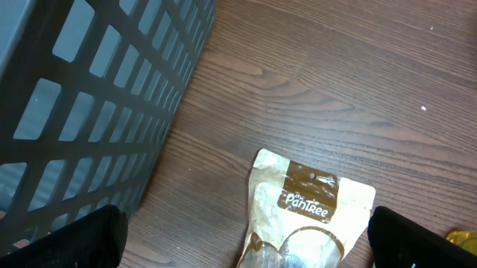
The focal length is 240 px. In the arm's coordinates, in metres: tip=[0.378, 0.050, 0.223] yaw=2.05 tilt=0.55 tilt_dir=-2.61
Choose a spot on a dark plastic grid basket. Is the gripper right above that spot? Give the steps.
Dark plastic grid basket: at (75, 112)
Where the gripper would land: (244, 176)
Offset right in the picture ~ -0.087 m
Offset up in the picture ~ 0.047 m
Picture right, in the arm's axes = (cos(yaw), sin(yaw)) = (cos(2.05), sin(2.05)) = (-0.461, 0.887)
Picture up, in the arm's axes = (-sin(yaw), cos(yaw)) = (-0.887, -0.461)
Move = offset right * picture right + offset up * picture up = -0.087 * (-0.461, 0.887) + 0.047 * (-0.887, -0.461) = (-0.002, -0.099) m
Goal = tip + move = (0.378, 0.050) + (-0.002, -0.099) = (0.376, -0.049) m
Length of the move = sqrt((-0.002)**2 + (-0.099)**2) = 0.099 m
Lined up (within 0.02 m)? 0.099 >= 0.02, so no
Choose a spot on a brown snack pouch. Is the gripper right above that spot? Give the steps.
Brown snack pouch: at (313, 201)
Where the gripper would land: (244, 176)
Offset right in the picture ~ 0.087 m
Offset up in the picture ~ -0.028 m
Picture right, in the arm's axes = (cos(yaw), sin(yaw)) = (cos(2.05), sin(2.05)) = (-0.461, 0.887)
Picture up, in the arm's axes = (-sin(yaw), cos(yaw)) = (-0.887, -0.461)
Move = offset right * picture right + offset up * picture up = 0.087 * (-0.461, 0.887) + (-0.028) * (-0.887, -0.461) = (-0.015, 0.090) m
Goal = tip + move = (0.378, 0.050) + (-0.015, 0.090) = (0.363, 0.140) m
Length of the move = sqrt((-0.015)**2 + 0.090**2) = 0.091 m
Lined up (within 0.02 m)? 0.091 >= 0.02, so no
